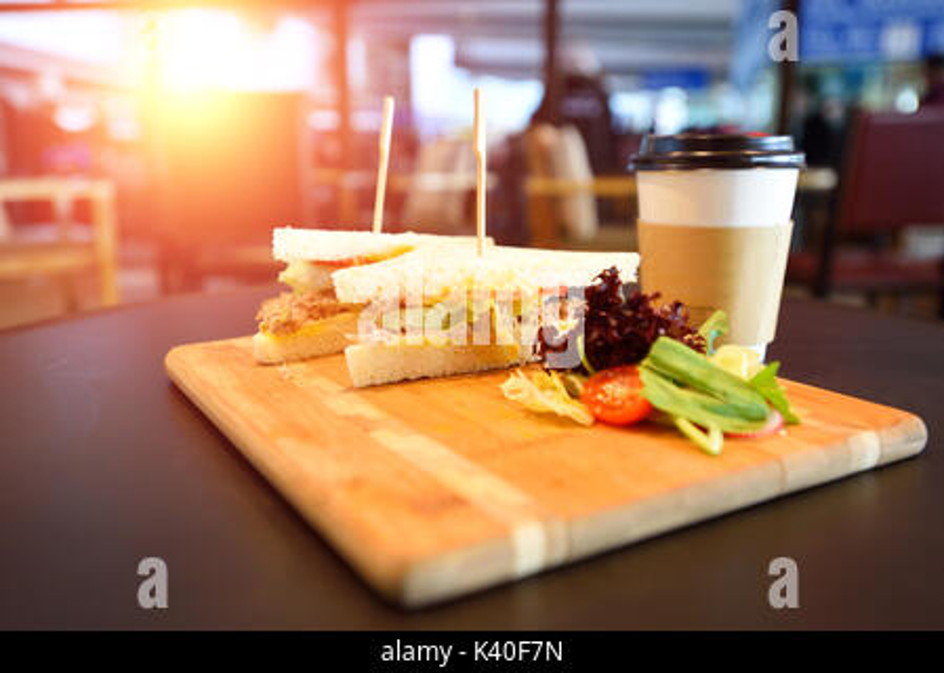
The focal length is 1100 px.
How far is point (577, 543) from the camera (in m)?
0.381
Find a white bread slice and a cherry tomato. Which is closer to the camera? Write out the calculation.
White bread slice: pixel (478, 272), depth: about 55.6 cm
Cherry tomato: pixel (617, 396), depth: about 45.9 cm
Comparison: 45.9 < 55.6
Answer: cherry tomato
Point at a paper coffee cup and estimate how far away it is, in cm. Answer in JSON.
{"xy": [717, 226], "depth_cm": 55.1}
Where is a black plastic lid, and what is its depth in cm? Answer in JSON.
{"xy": [715, 152], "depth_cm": 52.9}
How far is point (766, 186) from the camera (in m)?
0.541
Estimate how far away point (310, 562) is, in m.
0.379
